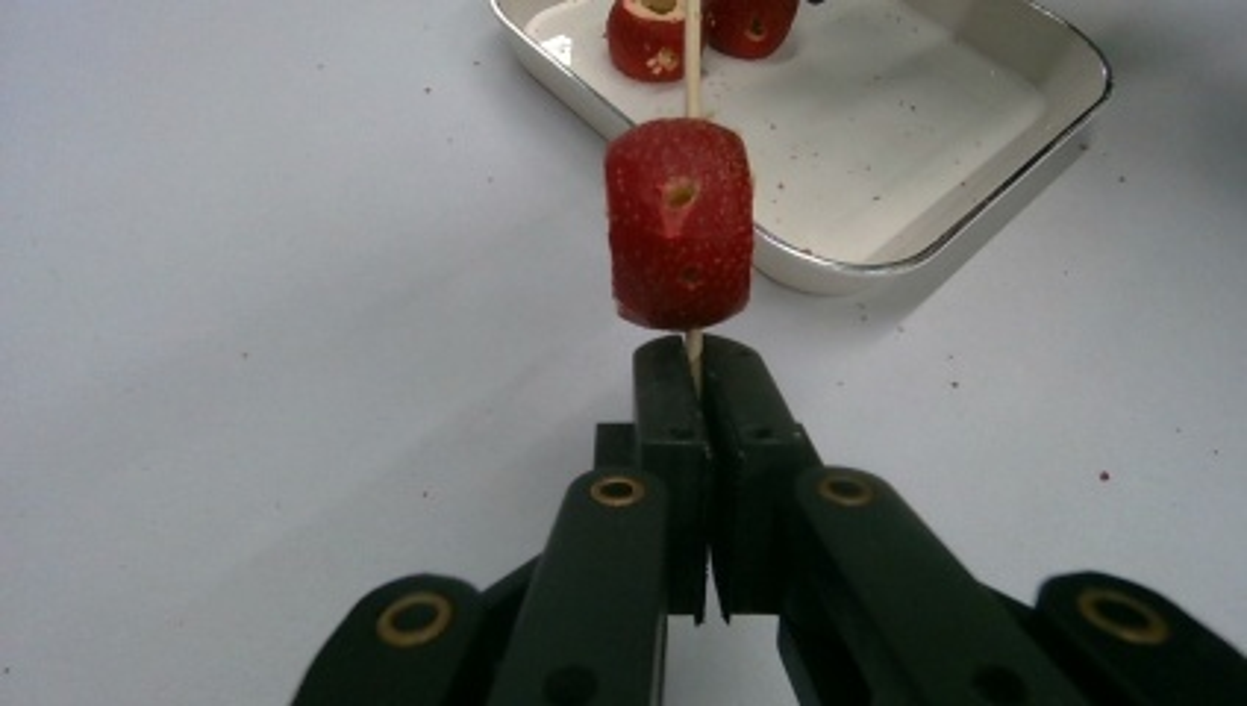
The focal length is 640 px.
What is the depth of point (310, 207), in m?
0.157
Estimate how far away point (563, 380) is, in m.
0.139
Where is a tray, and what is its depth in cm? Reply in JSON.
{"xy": [916, 107], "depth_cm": 19.8}
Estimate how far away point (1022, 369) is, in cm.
15.3
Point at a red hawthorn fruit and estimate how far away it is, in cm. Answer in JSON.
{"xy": [677, 163], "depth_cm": 8.0}
